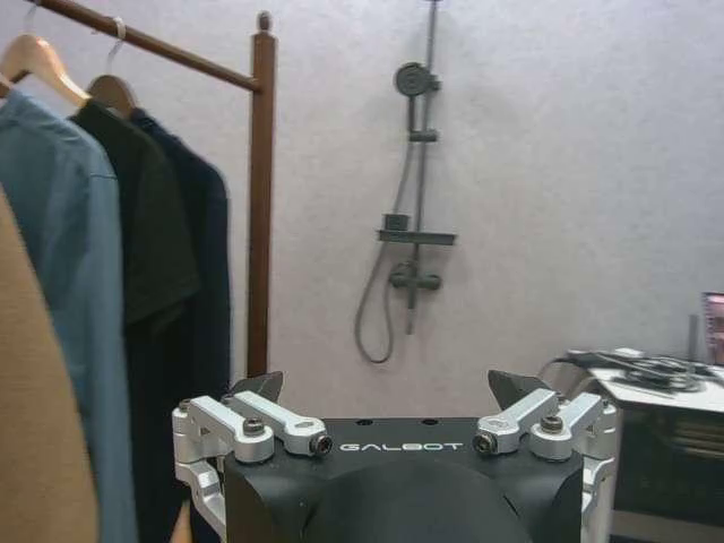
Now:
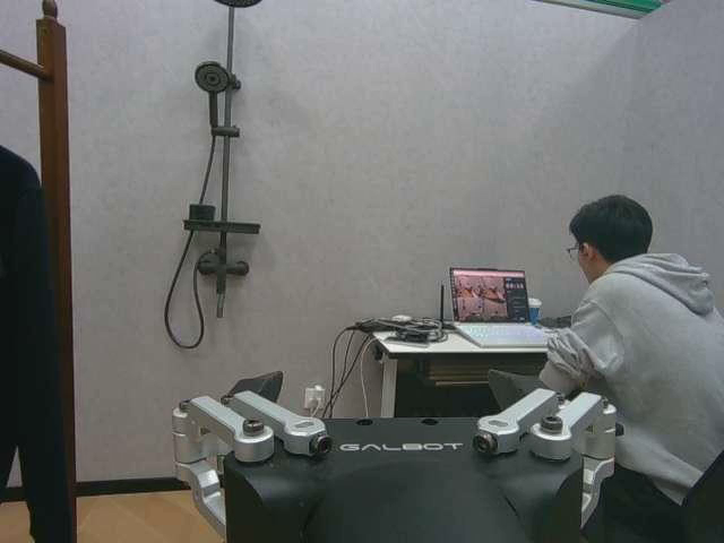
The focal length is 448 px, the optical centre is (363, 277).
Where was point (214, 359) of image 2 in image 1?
[401, 377]
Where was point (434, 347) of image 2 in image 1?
[685, 400]
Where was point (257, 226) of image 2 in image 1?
[452, 237]
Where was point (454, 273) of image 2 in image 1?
[710, 299]
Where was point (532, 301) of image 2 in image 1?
out of view
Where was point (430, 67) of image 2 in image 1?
[682, 31]
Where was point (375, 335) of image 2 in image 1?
[593, 372]
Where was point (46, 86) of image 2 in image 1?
[257, 98]
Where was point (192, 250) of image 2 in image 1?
[385, 262]
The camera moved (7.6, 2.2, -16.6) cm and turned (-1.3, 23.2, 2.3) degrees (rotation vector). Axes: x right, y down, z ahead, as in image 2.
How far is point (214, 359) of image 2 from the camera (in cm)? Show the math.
Match in image 1: (401, 377)
Lens distortion: small
Corrected for the turn = (401, 377) rotated by (1.3, -23.2, -2.3) degrees = (219, 373)
Parallax in y = 373 - 359 = 14 px
Pixels from centre = 373 - 277 = 96 px
Depth = (focal length · move down - pixels from centre · move ahead) / parallax = (448 · 2.2 - 96 · (-16.6)) / 14 = (985.6 - (-1593.6)) / 14 = 2579.2 / 14 = 184.2 cm
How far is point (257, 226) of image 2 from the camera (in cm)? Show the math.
Match in image 1: (452, 237)
Lens distortion: small
Corrected for the turn = (452, 237) rotated by (1.3, -23.2, -2.3) degrees = (266, 227)
Parallax in x = 266 - 257 = 9 px, too small to triangulate
Estimated depth ≈ 176.3 cm
